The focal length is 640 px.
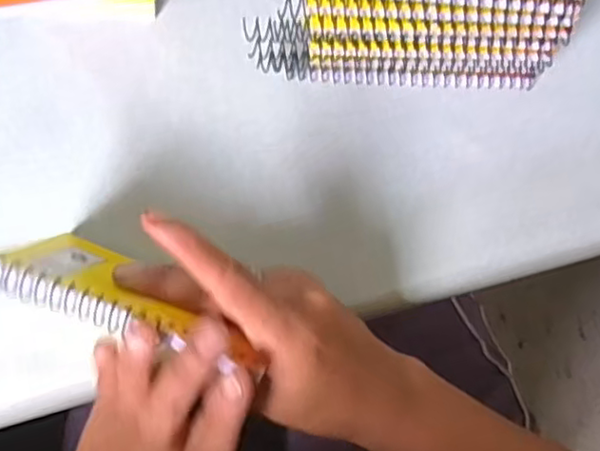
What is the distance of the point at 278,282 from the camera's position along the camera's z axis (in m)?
0.284

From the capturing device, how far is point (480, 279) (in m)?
0.345

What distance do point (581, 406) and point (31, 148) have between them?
1.030m

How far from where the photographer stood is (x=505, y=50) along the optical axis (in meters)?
0.325

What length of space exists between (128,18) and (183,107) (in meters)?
0.067

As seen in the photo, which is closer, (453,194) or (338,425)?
(338,425)

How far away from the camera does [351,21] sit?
1.016 ft

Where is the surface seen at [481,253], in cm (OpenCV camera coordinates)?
(9.7, 1.4, 34.2)

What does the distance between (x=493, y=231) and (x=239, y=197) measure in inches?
5.51

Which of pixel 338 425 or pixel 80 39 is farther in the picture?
pixel 80 39

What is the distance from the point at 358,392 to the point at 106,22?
0.843 ft

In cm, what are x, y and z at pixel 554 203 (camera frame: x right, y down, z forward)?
(14.0, -1.3, 34.9)

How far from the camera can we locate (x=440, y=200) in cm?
35.1

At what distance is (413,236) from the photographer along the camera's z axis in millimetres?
347

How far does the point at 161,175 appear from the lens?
0.356 m

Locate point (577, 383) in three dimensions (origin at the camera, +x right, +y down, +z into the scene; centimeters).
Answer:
(47.6, 26.7, 110.8)

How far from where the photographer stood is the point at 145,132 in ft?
1.193

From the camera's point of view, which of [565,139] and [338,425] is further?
[565,139]

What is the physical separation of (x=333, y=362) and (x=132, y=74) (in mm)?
210

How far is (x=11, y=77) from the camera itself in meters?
0.373
